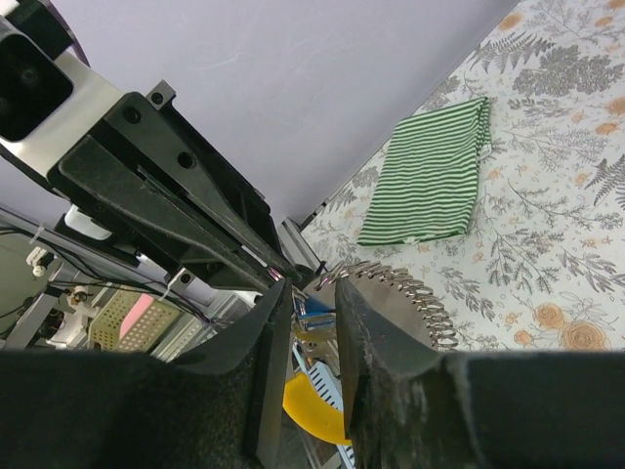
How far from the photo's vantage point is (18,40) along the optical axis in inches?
6.22

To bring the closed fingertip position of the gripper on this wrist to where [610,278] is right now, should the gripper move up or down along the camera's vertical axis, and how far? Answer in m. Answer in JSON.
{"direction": "down", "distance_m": 0.025}

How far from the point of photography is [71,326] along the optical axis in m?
1.249

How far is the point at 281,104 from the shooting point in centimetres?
73.3

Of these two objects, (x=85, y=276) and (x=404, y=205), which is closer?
(x=404, y=205)

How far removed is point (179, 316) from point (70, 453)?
997 mm

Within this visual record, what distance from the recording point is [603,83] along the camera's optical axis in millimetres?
537

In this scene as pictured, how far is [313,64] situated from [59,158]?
0.617 metres

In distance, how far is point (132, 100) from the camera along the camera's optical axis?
18.0 centimetres

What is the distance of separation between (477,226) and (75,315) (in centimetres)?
129.2

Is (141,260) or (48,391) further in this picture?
(141,260)

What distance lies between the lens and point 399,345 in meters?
0.083

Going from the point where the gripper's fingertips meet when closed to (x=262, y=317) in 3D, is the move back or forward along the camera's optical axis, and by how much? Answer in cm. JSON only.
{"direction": "back", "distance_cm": 4.6}

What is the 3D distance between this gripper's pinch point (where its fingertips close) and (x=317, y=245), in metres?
0.609

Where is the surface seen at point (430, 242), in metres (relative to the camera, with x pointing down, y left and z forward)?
(0.006, -0.176, 0.589)

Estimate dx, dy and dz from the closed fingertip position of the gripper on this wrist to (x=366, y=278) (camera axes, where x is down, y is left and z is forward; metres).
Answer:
(0.002, -0.026, 0.044)

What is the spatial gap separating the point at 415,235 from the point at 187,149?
0.469 m

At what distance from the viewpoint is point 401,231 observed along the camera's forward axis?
2.039ft

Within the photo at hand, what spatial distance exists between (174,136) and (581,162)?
1.730ft

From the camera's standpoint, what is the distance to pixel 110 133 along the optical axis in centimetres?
17.9

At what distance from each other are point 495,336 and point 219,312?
59.6 centimetres

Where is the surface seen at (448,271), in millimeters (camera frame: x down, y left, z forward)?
(46, -190, 545)

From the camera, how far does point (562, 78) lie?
58.4 cm

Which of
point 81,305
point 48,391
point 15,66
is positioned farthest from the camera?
point 81,305

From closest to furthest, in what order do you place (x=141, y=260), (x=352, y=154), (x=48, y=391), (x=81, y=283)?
(x=48, y=391) < (x=141, y=260) < (x=81, y=283) < (x=352, y=154)

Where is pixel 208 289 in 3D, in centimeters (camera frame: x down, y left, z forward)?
(11.6, 24.6, 87.7)

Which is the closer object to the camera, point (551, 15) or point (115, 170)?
point (115, 170)
